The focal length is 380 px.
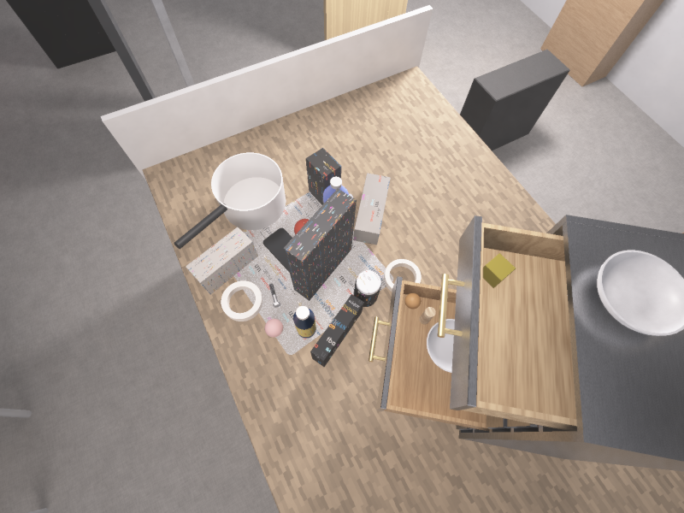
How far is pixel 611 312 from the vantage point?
19.91 inches

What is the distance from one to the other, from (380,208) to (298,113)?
0.509 m

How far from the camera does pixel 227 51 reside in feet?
8.168

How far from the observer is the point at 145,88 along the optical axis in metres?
1.676

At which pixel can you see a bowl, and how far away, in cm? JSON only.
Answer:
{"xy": [642, 292], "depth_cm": 54.4}

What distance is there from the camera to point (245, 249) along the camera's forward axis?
1032 millimetres

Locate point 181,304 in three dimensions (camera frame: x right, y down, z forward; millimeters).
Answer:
(-739, 223, 1769)

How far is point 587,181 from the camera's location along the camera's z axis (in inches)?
83.31

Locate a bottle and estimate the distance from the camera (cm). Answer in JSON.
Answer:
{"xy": [304, 322], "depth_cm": 90.8}

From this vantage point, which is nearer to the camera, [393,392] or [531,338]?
[531,338]

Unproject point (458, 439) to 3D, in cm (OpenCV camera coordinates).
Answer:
(28.1, 44.0, 92.4)

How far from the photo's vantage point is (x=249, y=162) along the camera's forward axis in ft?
3.819

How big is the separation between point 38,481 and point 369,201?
1640 millimetres

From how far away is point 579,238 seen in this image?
584 millimetres

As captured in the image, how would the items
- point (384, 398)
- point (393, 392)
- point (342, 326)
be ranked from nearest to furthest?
point (384, 398) → point (393, 392) → point (342, 326)

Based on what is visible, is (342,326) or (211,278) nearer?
(342,326)

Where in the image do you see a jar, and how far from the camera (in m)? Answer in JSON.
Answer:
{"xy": [368, 287], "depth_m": 0.963}

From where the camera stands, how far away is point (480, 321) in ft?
1.823

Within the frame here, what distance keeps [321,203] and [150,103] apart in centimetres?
55.2

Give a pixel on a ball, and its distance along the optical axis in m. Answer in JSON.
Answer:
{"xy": [274, 327], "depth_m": 0.980}

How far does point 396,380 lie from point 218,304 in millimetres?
518
